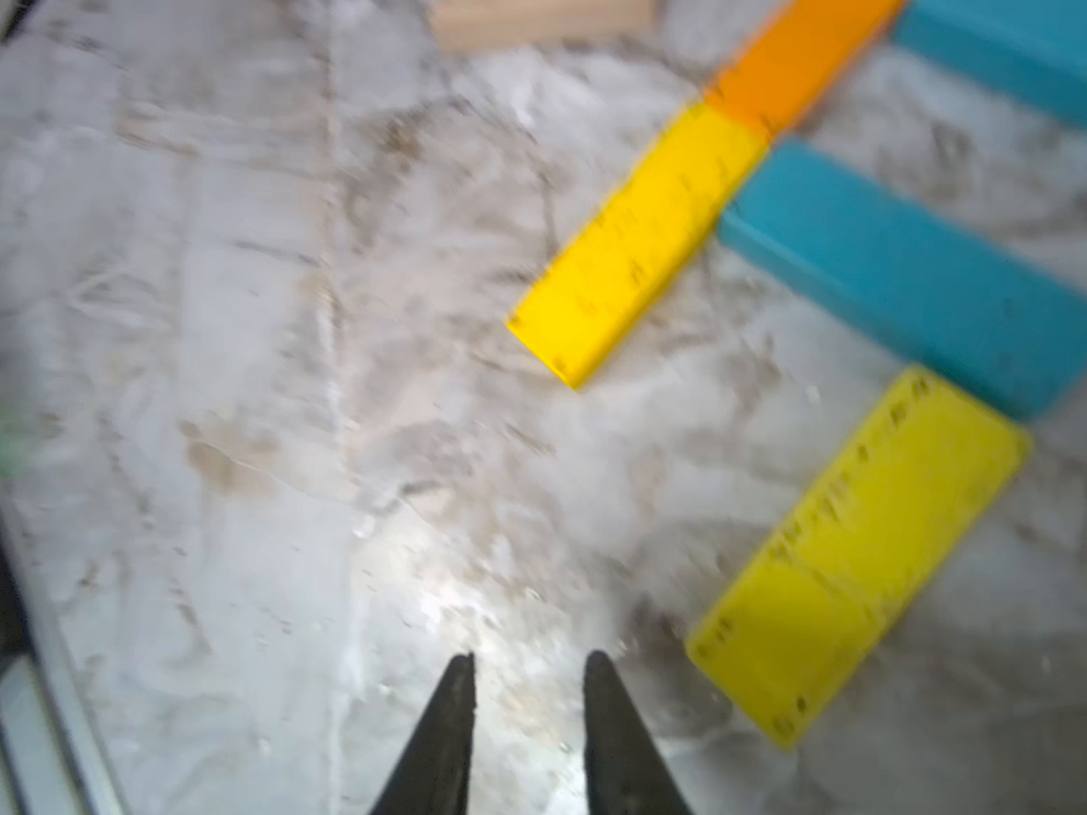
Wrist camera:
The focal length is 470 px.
Q: How long is the short yellow plank at (932, 456) please? Answer in centimeters. Round it.
A: 9
